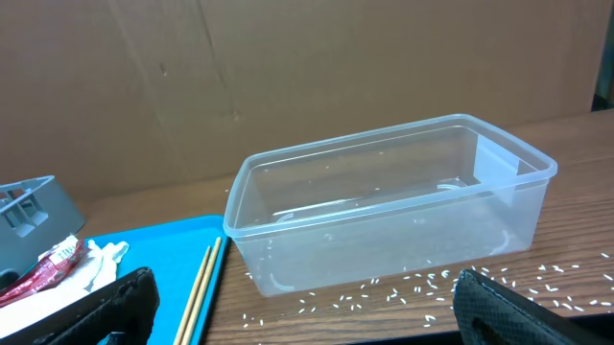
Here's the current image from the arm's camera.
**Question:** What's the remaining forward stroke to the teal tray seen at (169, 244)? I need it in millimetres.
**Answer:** 301 millimetres

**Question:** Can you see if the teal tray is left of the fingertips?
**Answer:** yes

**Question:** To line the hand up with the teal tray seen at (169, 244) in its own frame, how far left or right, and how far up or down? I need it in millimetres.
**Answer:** left 203 millimetres, then down 220 millimetres

